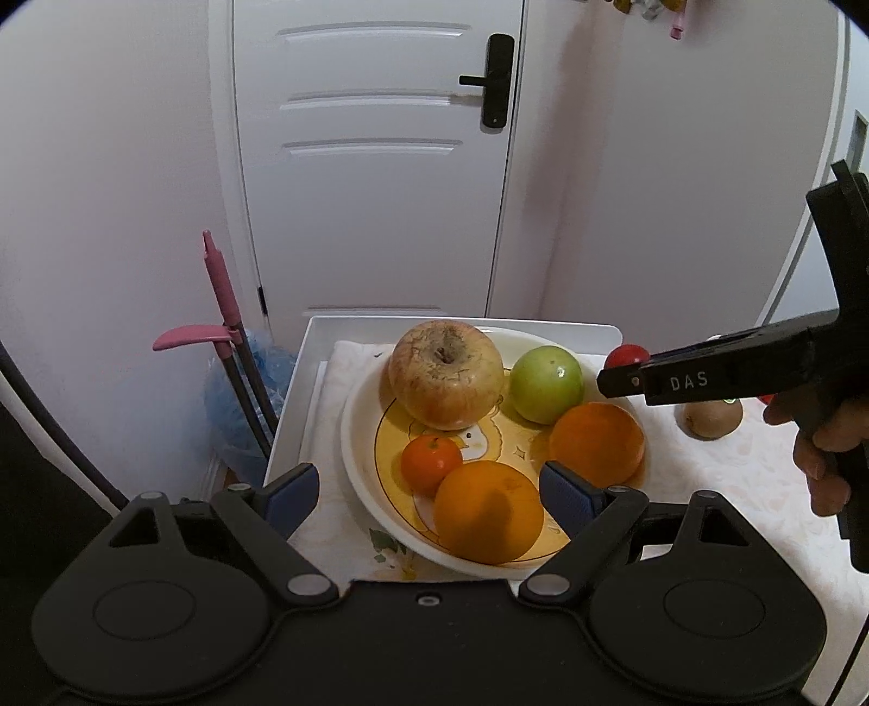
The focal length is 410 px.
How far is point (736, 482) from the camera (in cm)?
23.6
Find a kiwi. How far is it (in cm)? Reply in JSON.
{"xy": [707, 421], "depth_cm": 25.8}
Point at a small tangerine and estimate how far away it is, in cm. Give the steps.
Location: (432, 465)
Endpoints: (407, 486), (449, 437)
Size in pixels = √((449 - 407)² + (486 - 437)²) = 65 px
Physical size ≈ 3.5 cm
Depth = focal length · physical size / size in pixels = 410 · 3.5 / 65 = 22.1 cm
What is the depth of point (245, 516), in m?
0.081
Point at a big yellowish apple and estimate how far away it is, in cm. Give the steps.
Location: (444, 374)
Endpoints: (406, 333), (487, 414)
Size in pixels = √((487 - 406)² + (414 - 333)²) = 115 px
Physical size ≈ 6.8 cm
Depth = focal length · physical size / size in pixels = 410 · 6.8 / 115 = 24.2 cm
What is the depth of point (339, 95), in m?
0.824
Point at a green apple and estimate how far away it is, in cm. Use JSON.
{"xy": [545, 382], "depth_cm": 24.6}
